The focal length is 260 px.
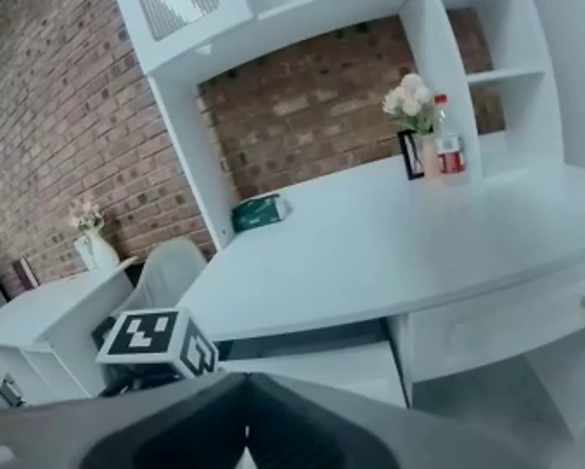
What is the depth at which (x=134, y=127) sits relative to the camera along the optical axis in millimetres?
914

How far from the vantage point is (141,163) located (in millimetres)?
973

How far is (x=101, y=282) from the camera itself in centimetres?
87.5

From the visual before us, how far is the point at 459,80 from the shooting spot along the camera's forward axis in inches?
21.52

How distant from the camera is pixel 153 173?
38.89 inches

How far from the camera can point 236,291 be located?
480 millimetres

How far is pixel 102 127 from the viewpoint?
91.0 centimetres

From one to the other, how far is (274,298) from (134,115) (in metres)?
0.981

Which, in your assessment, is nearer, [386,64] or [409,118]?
[409,118]

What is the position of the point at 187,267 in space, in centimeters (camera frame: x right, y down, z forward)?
(-40.7, 13.0, 95.5)

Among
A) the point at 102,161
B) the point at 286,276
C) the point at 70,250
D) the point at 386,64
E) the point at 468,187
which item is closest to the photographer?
the point at 286,276

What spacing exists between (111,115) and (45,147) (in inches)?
19.17

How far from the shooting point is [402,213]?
60.4 centimetres

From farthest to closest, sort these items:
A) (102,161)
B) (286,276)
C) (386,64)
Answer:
(102,161)
(386,64)
(286,276)

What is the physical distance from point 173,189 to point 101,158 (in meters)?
0.399

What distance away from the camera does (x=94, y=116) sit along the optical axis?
2.926 ft

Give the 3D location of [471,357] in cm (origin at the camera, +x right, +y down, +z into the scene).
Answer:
(28.6, 18.6, 35.5)

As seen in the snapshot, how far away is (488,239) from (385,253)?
0.581ft

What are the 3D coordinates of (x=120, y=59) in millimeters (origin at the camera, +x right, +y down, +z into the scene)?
(-675, -734, 806)

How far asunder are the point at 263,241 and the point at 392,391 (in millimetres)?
470

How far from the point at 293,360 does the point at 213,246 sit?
75.8 centimetres

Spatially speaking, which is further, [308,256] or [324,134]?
[324,134]

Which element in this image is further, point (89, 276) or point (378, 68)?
point (89, 276)
